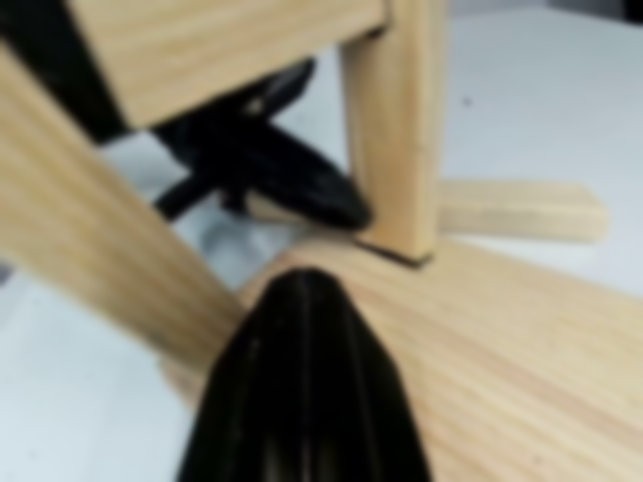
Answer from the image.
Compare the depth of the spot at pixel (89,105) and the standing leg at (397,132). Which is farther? The standing leg at (397,132) is further.
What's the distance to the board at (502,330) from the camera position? The camera is 118mm from the board at (502,330).
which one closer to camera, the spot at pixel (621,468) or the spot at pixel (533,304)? The spot at pixel (621,468) is nearer.
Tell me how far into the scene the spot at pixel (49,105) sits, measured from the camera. It's about 55mm away.
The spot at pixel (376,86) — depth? Its depth is about 112mm.
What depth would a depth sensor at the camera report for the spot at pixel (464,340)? It's 117mm away.
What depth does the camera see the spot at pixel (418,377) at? 109mm from the camera.
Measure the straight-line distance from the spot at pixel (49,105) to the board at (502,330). Best guess: 148mm.
